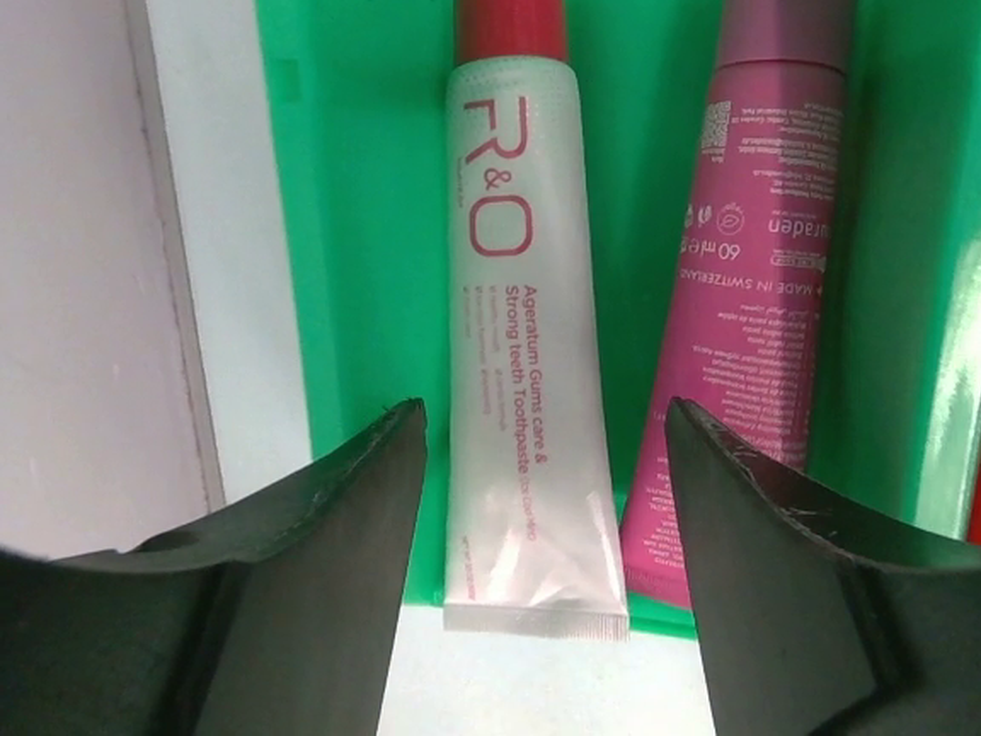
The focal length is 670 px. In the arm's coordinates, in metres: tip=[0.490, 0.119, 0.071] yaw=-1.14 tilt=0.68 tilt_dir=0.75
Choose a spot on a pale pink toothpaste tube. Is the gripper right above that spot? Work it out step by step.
Pale pink toothpaste tube: at (520, 310)
Going straight down, the gripper lands at: (553, 397)
Offset right in the image: about -0.008 m
Offset up in the image: about 0.020 m
Image right, in the arm's axes = (cos(yaw), sin(yaw)) = (cos(-1.14), sin(-1.14)) = (0.418, -0.909)
Image up, in the arm's axes = (-sin(yaw), cos(yaw)) = (0.909, 0.418)
Move = offset right * image right + offset up * image up = -0.008 * (0.418, -0.909) + 0.020 * (0.909, 0.418) = (0.015, 0.016) m
Target = tip + move = (0.490, 0.119) + (0.015, 0.016) = (0.505, 0.135) m
Length of the move = sqrt(0.015^2 + 0.016^2) = 0.022 m
Lined up (within 0.02 m)? 0.022 >= 0.02, so no
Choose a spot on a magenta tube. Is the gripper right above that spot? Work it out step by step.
Magenta tube: at (750, 259)
Going straight down, the gripper lands at: (553, 397)
Offset right in the image: about 0.043 m
Offset up in the image: about 0.033 m
Image right, in the arm's axes = (cos(yaw), sin(yaw)) = (cos(-1.14), sin(-1.14)) = (0.418, -0.909)
Image up, in the arm's axes = (-sin(yaw), cos(yaw)) = (0.909, 0.418)
Move = offset right * image right + offset up * image up = 0.043 * (0.418, -0.909) + 0.033 * (0.909, 0.418) = (0.048, -0.025) m
Target = tip + move = (0.490, 0.119) + (0.048, -0.025) = (0.538, 0.094) m
Length of the move = sqrt(0.048^2 + (-0.025)^2) = 0.054 m
Lined up (within 0.02 m)? 0.054 >= 0.02, so no
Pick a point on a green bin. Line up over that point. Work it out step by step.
Green bin: at (367, 123)
Going straight down, the gripper lands at: (553, 397)
Offset right in the image: about -0.036 m
Offset up in the image: about 0.063 m
Image right, in the arm's axes = (cos(yaw), sin(yaw)) = (cos(-1.14), sin(-1.14)) = (0.418, -0.909)
Image up, in the arm's axes = (-sin(yaw), cos(yaw)) = (0.909, 0.418)
Move = offset right * image right + offset up * image up = -0.036 * (0.418, -0.909) + 0.063 * (0.909, 0.418) = (0.042, 0.059) m
Target = tip + move = (0.490, 0.119) + (0.042, 0.059) = (0.532, 0.178) m
Length of the move = sqrt(0.042^2 + 0.059^2) = 0.072 m
Lined up already (within 0.02 m)? 0.072 >= 0.02, so no
